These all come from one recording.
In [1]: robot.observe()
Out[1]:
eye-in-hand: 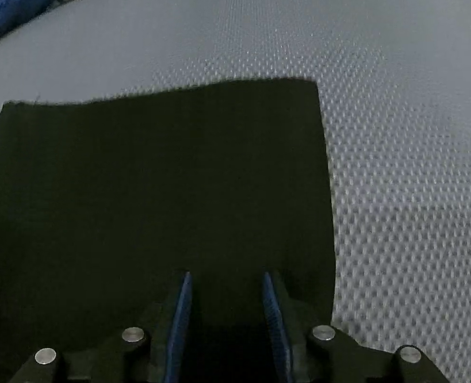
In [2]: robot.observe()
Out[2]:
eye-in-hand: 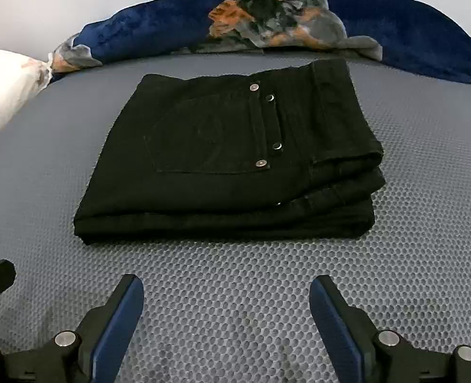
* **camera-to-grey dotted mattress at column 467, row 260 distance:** 189 mm.
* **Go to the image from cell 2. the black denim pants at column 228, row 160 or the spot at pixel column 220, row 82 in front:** The black denim pants at column 228, row 160.
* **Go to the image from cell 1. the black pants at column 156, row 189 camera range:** 152 mm.
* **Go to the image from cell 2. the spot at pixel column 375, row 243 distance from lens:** 216 mm.
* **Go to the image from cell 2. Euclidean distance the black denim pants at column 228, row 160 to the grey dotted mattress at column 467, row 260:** 231 mm.
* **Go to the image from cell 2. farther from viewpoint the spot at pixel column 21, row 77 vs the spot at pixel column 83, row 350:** The spot at pixel column 21, row 77.
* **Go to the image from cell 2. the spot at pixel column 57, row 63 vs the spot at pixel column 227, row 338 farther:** The spot at pixel column 57, row 63.
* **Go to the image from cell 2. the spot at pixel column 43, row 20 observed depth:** 557 mm.
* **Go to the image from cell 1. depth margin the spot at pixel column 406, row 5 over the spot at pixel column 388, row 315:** 113 mm.
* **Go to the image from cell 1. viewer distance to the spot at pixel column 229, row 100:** 166 mm.
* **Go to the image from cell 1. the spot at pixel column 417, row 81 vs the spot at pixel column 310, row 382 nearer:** The spot at pixel column 310, row 382.
